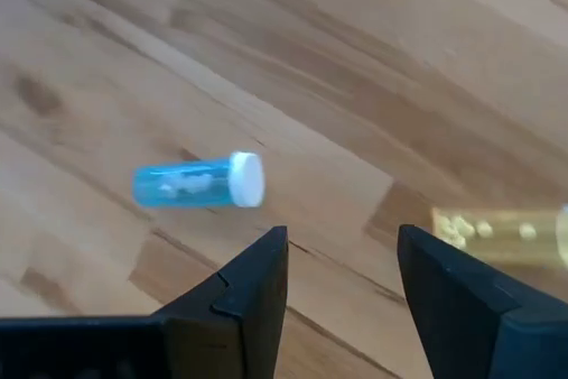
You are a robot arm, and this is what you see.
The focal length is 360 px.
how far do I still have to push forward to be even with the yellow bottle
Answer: 0.054 m ahead.
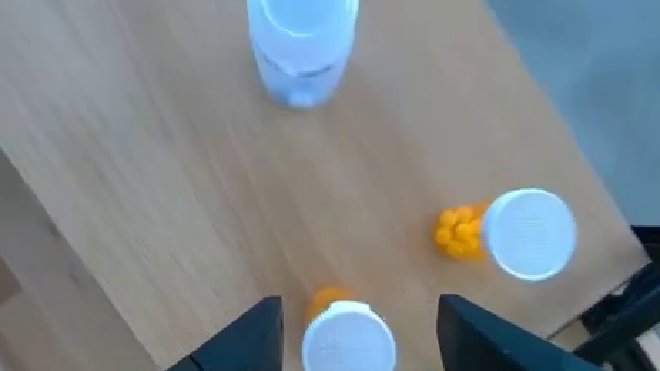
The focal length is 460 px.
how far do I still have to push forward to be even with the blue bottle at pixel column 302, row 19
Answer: 0.044 m ahead.
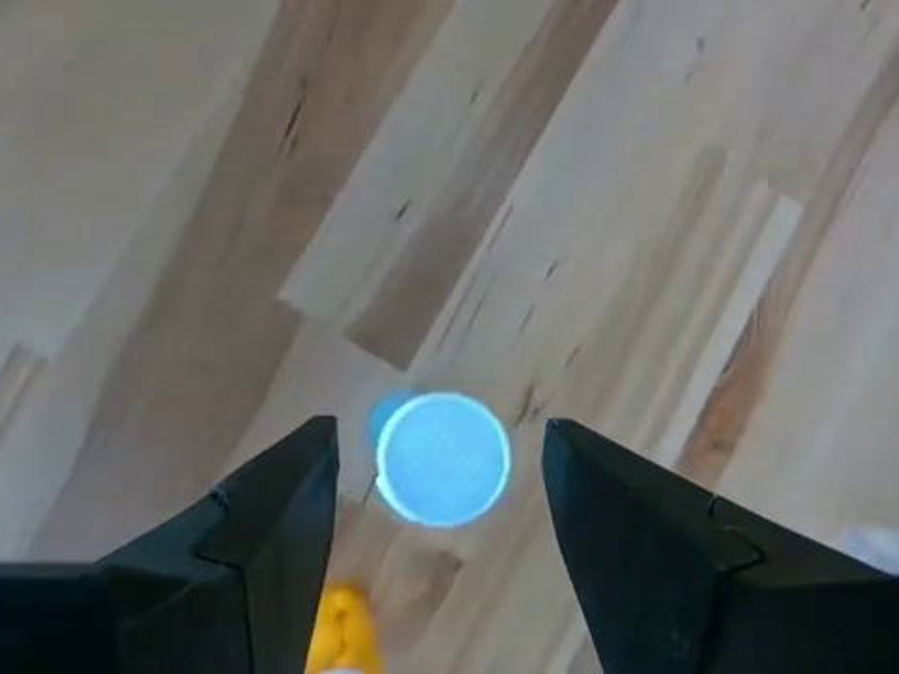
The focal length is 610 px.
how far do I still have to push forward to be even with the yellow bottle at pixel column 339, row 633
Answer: 0.037 m ahead.
